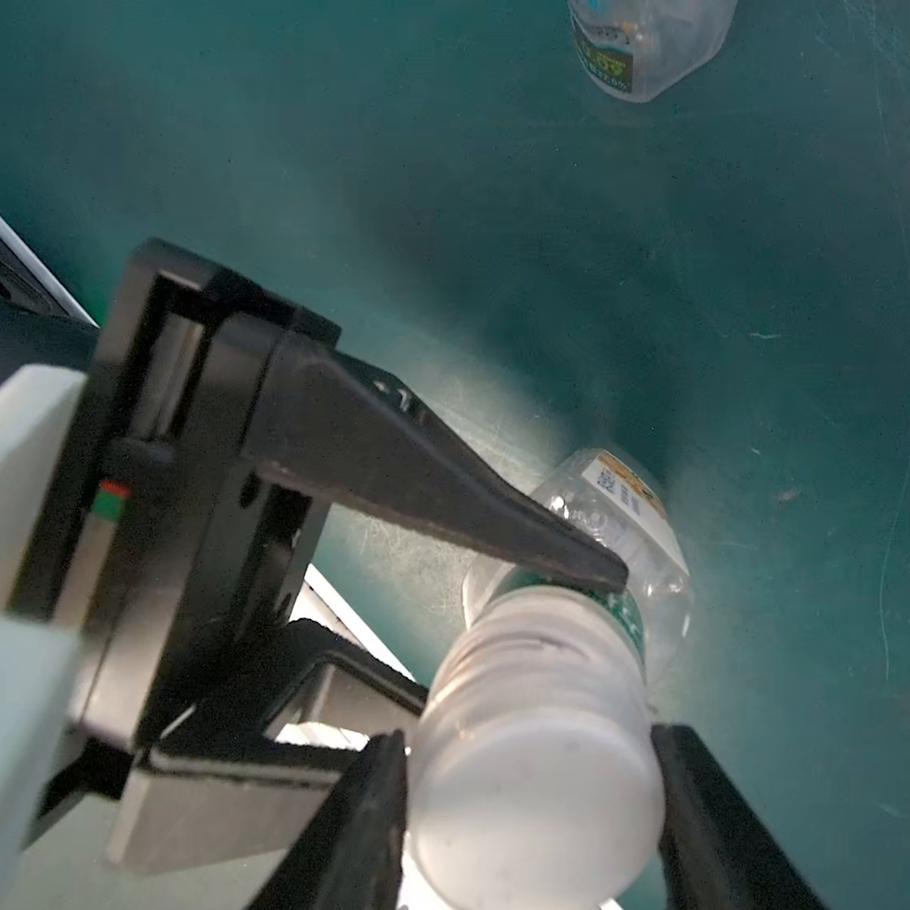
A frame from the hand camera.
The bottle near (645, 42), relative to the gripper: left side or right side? right
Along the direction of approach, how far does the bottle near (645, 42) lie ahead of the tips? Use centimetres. 21
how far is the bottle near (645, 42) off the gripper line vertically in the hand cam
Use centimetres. up 13
